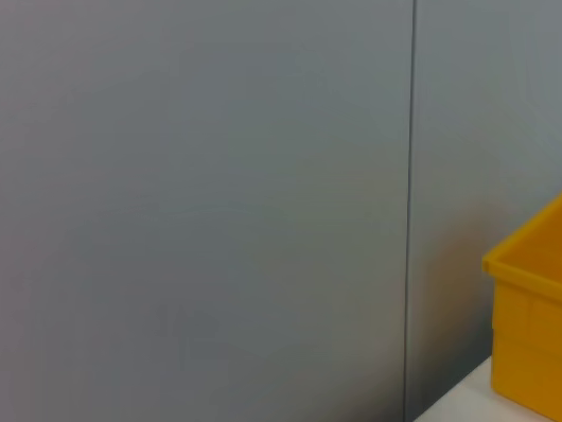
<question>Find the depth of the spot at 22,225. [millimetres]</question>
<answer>235mm</answer>
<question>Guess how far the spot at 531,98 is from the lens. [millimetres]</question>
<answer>531mm</answer>
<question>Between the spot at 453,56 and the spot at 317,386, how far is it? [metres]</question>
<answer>0.229m</answer>
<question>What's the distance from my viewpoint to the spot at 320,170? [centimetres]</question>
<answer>34.9cm</answer>
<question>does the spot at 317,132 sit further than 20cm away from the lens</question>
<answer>Yes</answer>
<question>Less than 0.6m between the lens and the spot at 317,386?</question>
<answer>Yes</answer>
